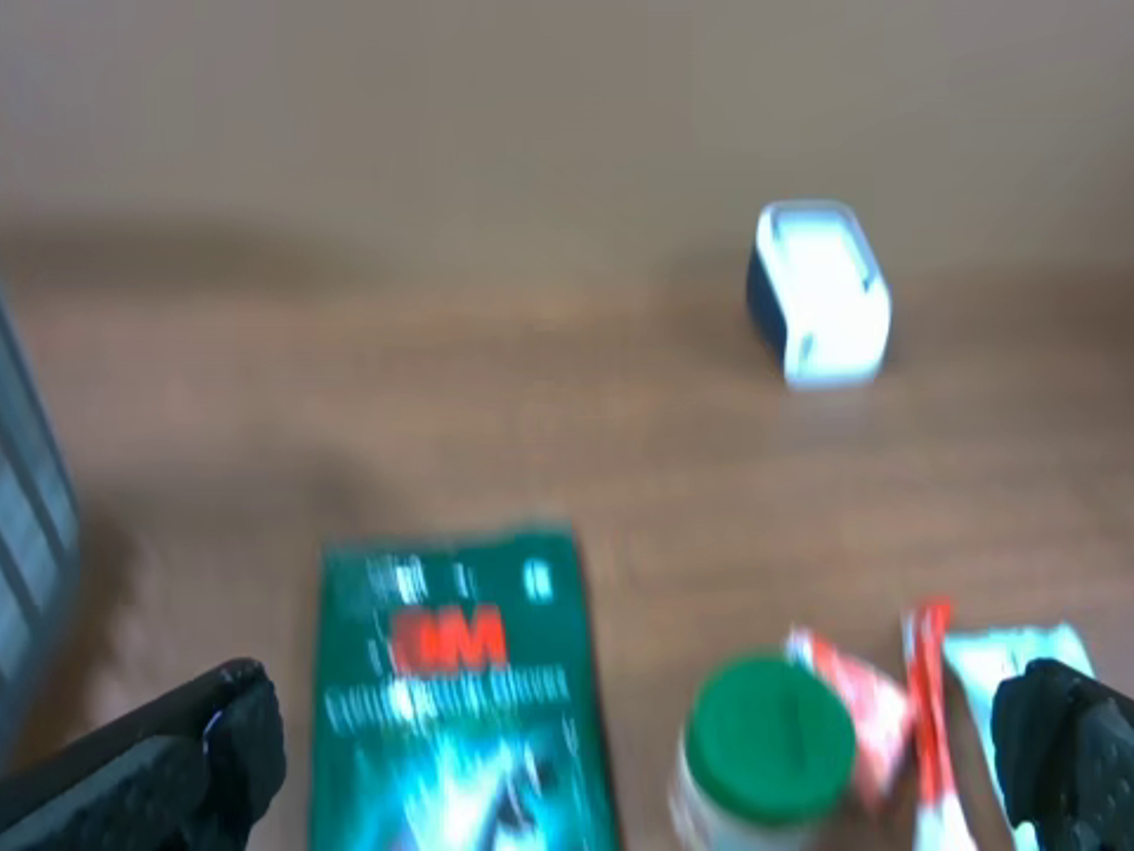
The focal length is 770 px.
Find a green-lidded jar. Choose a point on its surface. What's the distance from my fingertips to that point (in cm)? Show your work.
Where the fingertips would meet: at (641, 699), depth ≈ 9.5 cm
Green-lidded jar: at (771, 741), depth ≈ 29.6 cm
Forward = object depth - fingertip depth = 29.6 - 9.5 = 20.1 cm
Right of the fingertips ≈ 4.8 cm
Down from the fingertips ≈ 8.8 cm
Distance = sqrt(forward^2 + right^2 + down^2) = sqrt(20.1^2 + 4.8^2 + 8.8^2) = 22.5 cm
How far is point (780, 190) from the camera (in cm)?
67.4
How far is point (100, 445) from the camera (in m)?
0.48
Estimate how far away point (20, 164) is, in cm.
52.2
